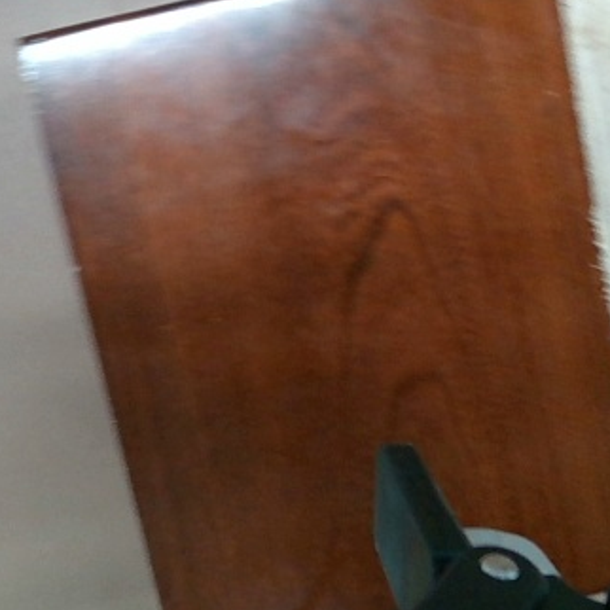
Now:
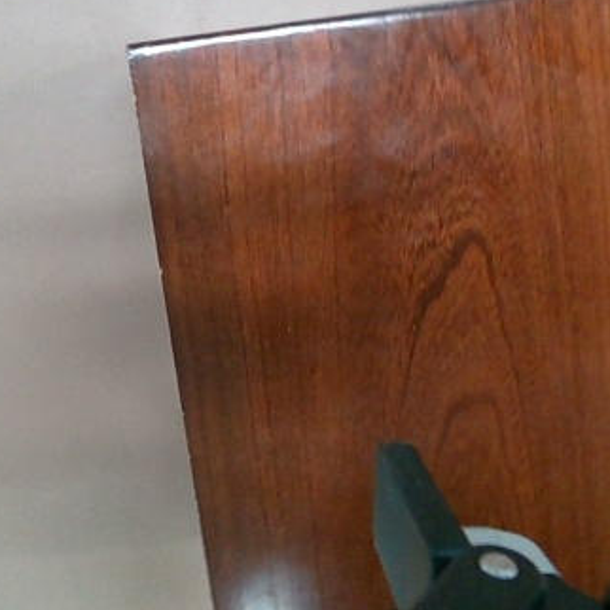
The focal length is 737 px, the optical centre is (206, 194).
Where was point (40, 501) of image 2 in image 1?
[3, 560]
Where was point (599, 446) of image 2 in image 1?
[558, 415]
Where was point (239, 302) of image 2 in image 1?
[161, 294]
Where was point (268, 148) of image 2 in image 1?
[172, 130]
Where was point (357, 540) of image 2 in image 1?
[316, 546]
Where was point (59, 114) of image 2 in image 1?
out of view
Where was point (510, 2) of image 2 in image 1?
out of view
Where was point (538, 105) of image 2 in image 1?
[442, 61]
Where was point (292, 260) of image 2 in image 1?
[211, 244]
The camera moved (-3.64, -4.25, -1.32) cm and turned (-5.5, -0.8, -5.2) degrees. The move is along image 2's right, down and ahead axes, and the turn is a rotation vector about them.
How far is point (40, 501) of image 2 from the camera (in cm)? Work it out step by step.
Match in image 1: (3, 560)
Lens distortion: small
With the camera's turn undone = (3, 560) rotated by (5.5, 0.8, 5.2) degrees = (-6, 456)
Shift in x = -6 − 40 = -46 px
Pixels from centre = -6 − 206 = -212 px
Depth = (focal length × move right − pixels from centre × move ahead) ÷ shift = (737 × (-3.64) − (-212) × (-1.32)) ÷ (-46) = (-2682.68 − 279.84) ÷ (-46) = -2962.52 ÷ (-46) = 64.4 cm
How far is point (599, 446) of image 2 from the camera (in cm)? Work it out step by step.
Match in image 1: (558, 415)
Lens distortion: small
With the camera's turn undone = (558, 415) rotated by (5.5, 0.8, 5.2) degrees = (544, 372)
Shift in y = 372 − 446 = -74 px
Pixels from centre = 372 − 194 = 178 px
Depth = (focal length × move down − pixels from centre × move ahead) ÷ shift = (737 × (-4.25) − 178 × (-1.32)) ÷ (-74) = (-3132.25 − (-234.96)) ÷ (-74) = -2897.29 ÷ (-74) = 39.2 cm
